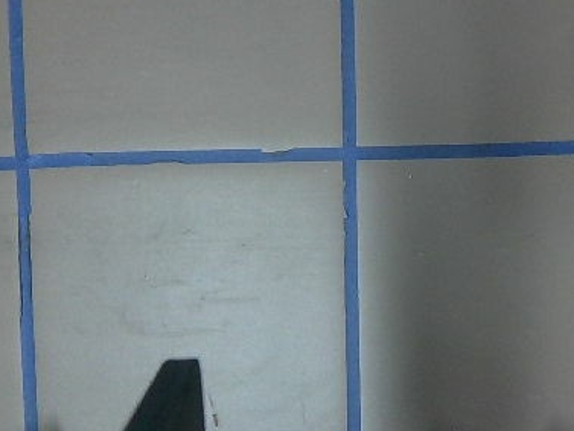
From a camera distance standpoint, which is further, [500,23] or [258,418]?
[258,418]

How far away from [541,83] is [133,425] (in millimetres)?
438

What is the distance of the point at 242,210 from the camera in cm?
52.1

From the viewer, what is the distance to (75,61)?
53.0cm

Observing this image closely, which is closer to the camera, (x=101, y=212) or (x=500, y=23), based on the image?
(x=500, y=23)

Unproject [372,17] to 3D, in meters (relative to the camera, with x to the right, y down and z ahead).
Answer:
(0.060, -0.141, 0.499)

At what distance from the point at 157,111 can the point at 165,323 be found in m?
0.154

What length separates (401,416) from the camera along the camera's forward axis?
20.29 inches

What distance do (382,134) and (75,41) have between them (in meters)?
0.231

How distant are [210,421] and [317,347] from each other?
0.096 meters

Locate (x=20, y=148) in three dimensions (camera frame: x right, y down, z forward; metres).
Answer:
(-0.192, -0.049, 0.539)

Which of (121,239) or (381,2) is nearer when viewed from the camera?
(381,2)

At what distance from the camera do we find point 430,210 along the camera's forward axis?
50.3cm

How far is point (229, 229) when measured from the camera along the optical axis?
0.523 metres

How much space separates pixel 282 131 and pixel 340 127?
0.042 metres

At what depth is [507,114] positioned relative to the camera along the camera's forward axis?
1.612 ft

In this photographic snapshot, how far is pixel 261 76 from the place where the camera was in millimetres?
513

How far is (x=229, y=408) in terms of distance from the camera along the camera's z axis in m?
0.532

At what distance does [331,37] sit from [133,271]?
22.2 centimetres

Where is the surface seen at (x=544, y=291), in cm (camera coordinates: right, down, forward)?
(18.4, 5.5, 49.6)

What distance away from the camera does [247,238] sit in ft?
1.712
